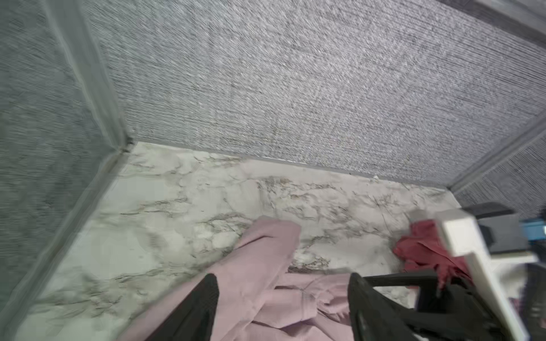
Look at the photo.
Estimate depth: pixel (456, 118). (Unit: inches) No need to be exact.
approx. 23in
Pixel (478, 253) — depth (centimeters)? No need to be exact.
approx. 15cm
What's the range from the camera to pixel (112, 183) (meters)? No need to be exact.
approx. 0.42m
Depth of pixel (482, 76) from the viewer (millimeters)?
approx. 489mm
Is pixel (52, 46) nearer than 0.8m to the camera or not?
yes
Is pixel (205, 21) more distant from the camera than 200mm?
yes
